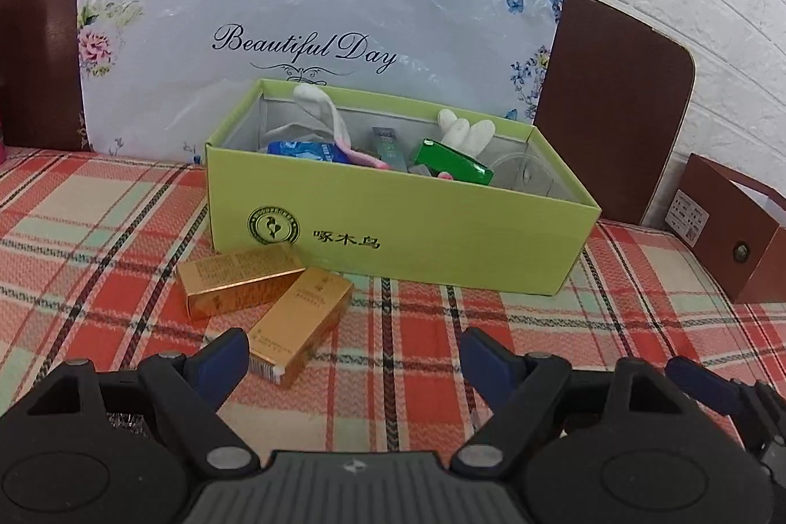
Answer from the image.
The camera is separated from the brown box at column 252, row 277 by 10 inches.
The lime-green box at column 345, row 218 lies at roughly 11 inches from the camera.
The image puts the red plaid cloth at a depth of 10 inches.
